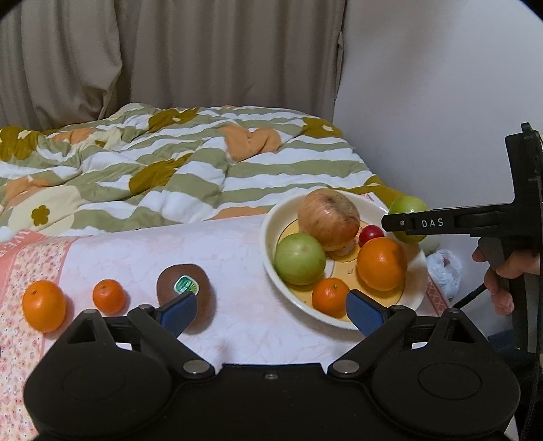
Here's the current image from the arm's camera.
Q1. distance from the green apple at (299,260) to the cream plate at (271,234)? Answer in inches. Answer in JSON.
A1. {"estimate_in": 2.4}

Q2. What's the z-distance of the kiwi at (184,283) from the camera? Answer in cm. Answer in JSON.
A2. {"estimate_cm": 20.9}

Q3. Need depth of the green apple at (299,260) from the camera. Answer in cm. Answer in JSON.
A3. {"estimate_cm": 23.4}

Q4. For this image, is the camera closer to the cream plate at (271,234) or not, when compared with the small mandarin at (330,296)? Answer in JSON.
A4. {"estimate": false}

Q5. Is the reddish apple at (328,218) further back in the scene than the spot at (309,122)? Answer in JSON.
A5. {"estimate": false}

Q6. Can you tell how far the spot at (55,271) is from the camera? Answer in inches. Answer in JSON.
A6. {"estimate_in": 9.1}

